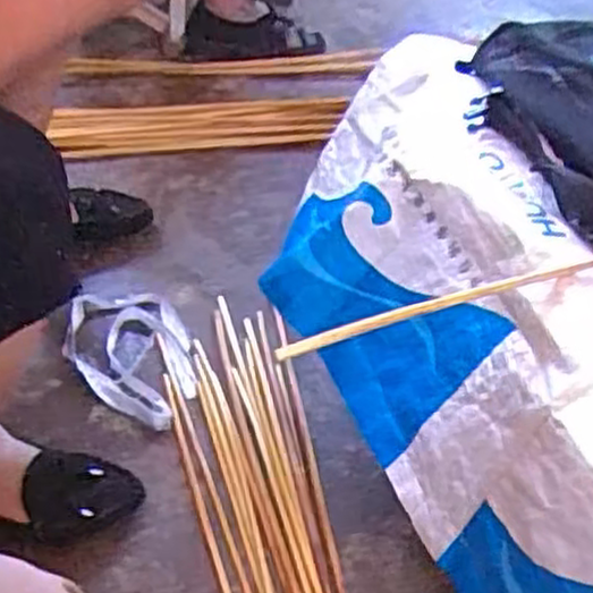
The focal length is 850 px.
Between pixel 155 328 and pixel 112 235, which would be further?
pixel 112 235

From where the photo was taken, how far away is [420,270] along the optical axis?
77.8 centimetres

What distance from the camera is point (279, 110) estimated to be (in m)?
1.351

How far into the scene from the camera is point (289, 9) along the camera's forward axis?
1.479m

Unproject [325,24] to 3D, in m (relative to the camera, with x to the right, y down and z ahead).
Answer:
(0.061, -0.504, 1.666)

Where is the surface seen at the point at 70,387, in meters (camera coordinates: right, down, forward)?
(-0.251, 0.104, 0.969)

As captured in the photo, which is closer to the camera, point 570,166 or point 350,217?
point 570,166

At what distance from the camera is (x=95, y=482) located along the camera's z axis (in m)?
0.845

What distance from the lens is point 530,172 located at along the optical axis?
76.2 cm

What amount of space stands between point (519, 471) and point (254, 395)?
445 mm

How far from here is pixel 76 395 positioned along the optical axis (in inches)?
38.04

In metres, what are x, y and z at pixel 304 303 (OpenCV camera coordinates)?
(0.009, 0.009, 0.853)

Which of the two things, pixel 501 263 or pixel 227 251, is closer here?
pixel 501 263

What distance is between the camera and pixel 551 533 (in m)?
0.568

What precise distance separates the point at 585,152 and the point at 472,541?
362mm

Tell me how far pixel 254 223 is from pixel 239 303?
167mm

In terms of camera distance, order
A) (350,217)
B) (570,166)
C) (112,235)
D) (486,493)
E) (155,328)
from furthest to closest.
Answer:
1. (112,235)
2. (155,328)
3. (350,217)
4. (570,166)
5. (486,493)

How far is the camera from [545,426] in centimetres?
59.5

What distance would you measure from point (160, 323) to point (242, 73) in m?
0.596

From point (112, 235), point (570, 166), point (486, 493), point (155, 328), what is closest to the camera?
point (486, 493)

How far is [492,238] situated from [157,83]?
898mm

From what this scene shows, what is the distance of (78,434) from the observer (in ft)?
3.038

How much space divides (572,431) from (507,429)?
6.6cm
